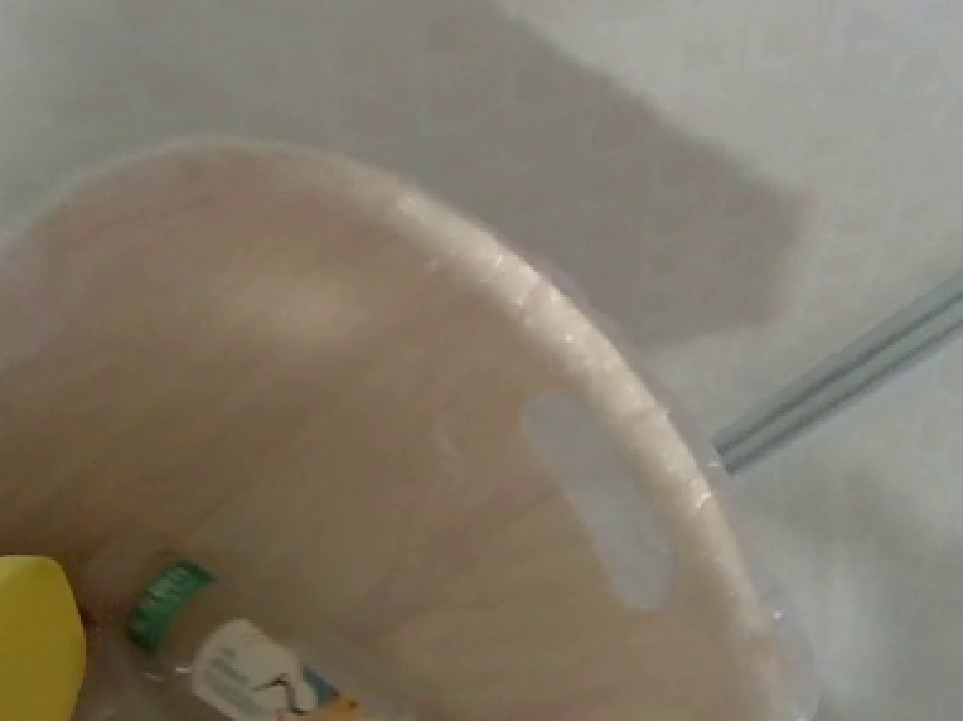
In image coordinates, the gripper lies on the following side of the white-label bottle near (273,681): right.
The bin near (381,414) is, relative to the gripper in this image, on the left.
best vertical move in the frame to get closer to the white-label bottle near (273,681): down
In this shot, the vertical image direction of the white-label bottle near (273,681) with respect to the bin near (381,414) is down.
